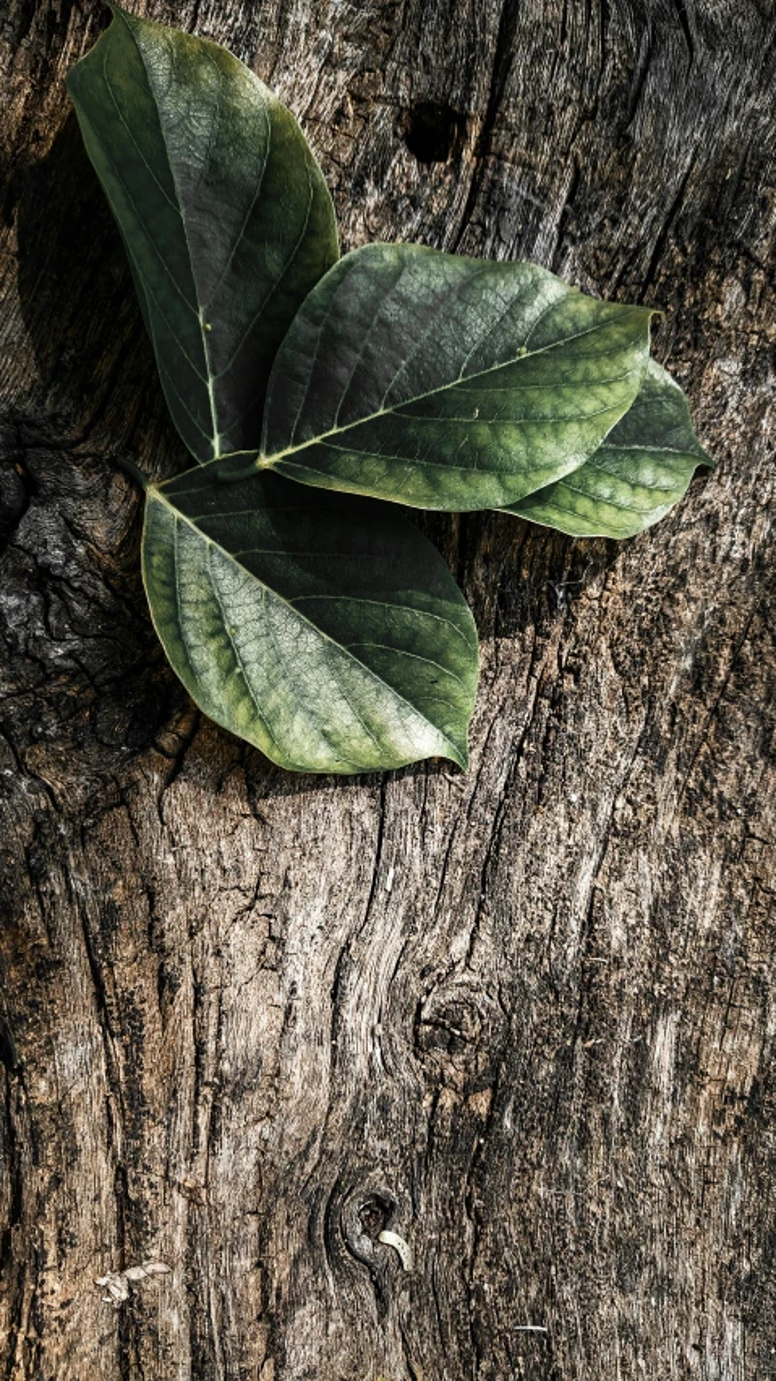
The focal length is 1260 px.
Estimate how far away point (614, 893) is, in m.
0.304
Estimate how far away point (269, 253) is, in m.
0.262
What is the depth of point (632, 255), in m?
0.286
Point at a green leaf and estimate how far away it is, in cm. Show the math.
Pixel: (446, 378)
Endpoints: (268, 397), (647, 355)
Apparent size = sqrt((647 - 268)^2 + (397 - 355)^2) = 381 px
Real size: about 7.9 cm
Distance from the camera = focal length * real size / apparent size = 1260 * 7.9 / 381 = 26.1 cm
